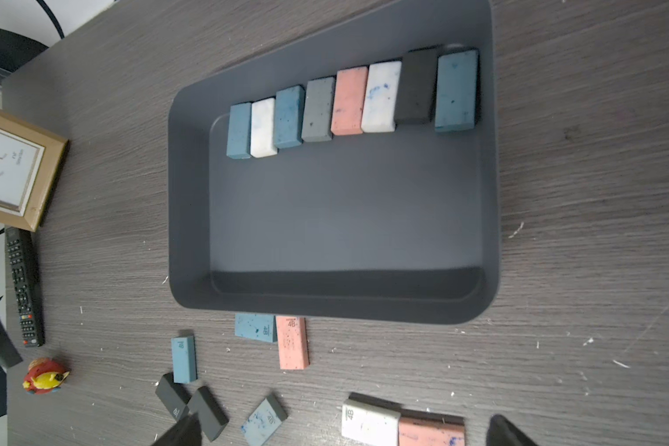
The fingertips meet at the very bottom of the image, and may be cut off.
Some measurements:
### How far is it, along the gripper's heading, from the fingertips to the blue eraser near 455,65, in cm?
16.7 centimeters

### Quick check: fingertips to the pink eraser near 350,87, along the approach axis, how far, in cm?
19.7 centimeters

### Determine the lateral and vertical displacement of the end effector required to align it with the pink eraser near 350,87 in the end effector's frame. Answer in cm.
Left 0.3 centimeters and up 9.7 centimeters

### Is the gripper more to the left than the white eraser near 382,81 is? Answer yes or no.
Yes

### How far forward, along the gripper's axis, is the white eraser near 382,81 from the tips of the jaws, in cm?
18.6 centimeters

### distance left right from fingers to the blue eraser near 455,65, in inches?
Right 2.7 inches

